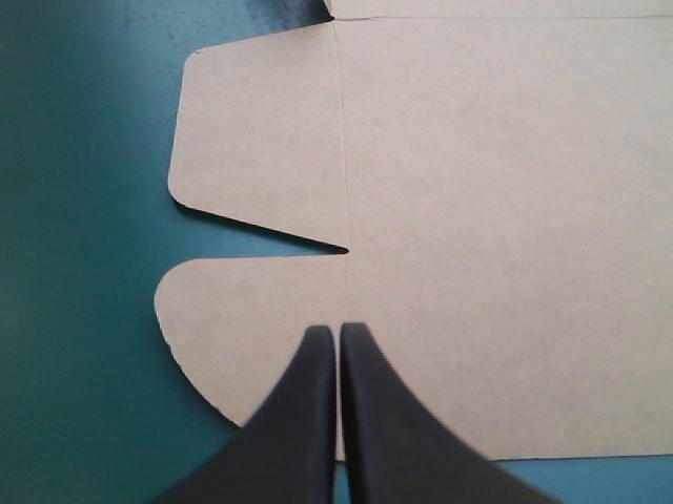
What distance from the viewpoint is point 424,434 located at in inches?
2.90

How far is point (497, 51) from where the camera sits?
35.0 cm

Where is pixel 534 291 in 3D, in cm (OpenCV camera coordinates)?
(10.3, 3.3, 26.7)

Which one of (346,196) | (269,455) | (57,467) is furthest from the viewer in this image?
(346,196)

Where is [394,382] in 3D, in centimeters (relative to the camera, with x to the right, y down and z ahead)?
(1.1, 2.7, 8.9)

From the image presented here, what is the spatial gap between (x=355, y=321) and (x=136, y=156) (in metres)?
0.16

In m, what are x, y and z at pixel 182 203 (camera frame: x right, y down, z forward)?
(-0.082, -0.013, 0.287)

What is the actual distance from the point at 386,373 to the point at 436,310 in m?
0.17

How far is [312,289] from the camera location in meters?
0.26

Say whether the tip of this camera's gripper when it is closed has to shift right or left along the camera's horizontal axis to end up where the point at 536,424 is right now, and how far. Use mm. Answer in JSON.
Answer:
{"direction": "right", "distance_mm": 90}

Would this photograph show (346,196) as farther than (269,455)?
Yes

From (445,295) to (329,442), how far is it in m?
0.19

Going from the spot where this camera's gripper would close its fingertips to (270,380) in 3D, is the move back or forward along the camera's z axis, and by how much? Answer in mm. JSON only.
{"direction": "forward", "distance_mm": 122}

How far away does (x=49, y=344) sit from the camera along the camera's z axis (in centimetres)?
24.7

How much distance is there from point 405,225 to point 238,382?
0.389ft

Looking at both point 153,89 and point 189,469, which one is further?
point 153,89

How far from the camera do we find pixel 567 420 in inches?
9.32

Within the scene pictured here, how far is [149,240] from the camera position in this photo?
275 mm

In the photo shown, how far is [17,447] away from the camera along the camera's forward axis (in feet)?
0.74

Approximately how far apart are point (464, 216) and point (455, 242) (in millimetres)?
17

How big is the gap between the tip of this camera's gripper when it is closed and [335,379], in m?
0.02

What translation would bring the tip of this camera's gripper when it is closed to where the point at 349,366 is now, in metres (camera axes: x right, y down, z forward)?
(0.002, -0.006, -0.025)

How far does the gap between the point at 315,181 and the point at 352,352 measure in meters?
0.20

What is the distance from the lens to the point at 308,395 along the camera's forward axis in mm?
86

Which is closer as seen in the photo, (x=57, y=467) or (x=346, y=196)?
(x=57, y=467)

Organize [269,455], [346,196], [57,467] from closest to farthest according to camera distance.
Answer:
[269,455]
[57,467]
[346,196]

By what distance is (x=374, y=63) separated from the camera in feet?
1.12
